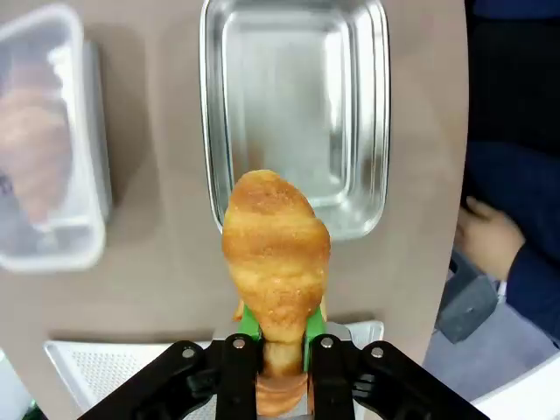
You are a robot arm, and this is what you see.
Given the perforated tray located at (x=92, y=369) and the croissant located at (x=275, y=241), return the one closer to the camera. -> the croissant
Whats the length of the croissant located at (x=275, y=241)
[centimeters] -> 6.3 cm
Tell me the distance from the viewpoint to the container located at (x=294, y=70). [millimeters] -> 242 mm
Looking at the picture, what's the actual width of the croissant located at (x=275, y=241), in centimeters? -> 3.7 cm
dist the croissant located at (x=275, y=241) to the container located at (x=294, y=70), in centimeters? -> 18.4 cm
